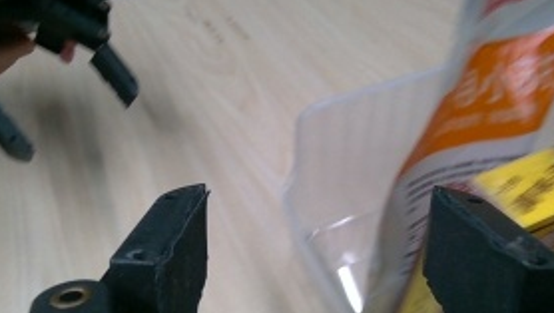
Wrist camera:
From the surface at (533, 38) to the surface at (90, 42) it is 10.0 inches.
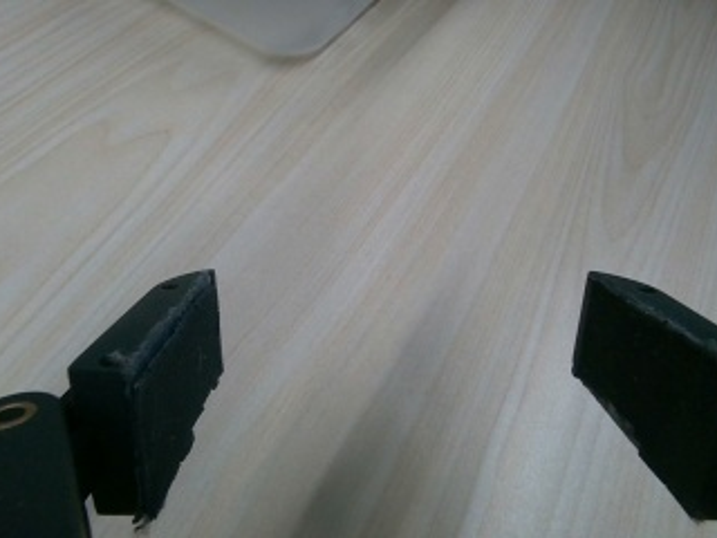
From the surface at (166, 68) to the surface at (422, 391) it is 6.5 inches.
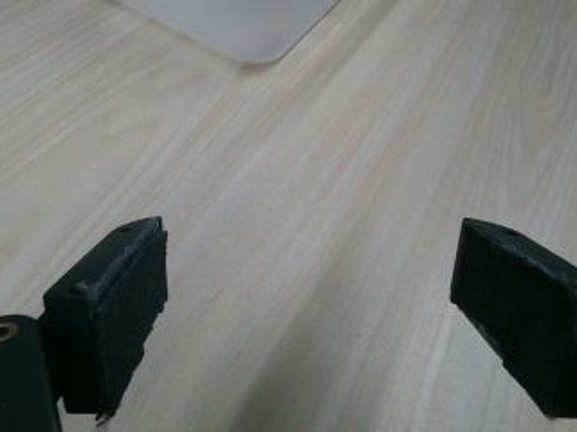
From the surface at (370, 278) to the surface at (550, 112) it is 6.4 inches.
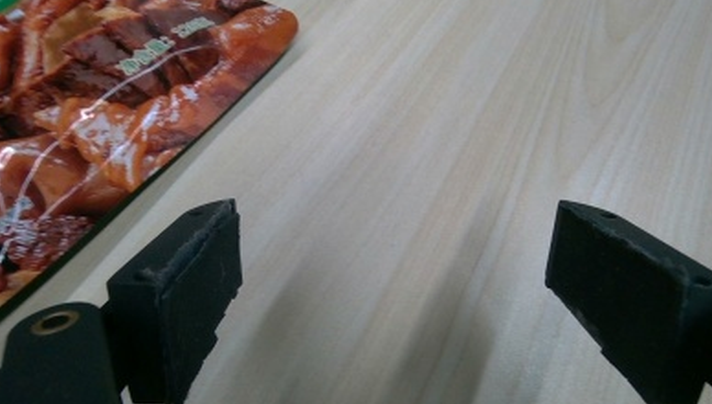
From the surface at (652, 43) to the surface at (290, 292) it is 7.6 inches.
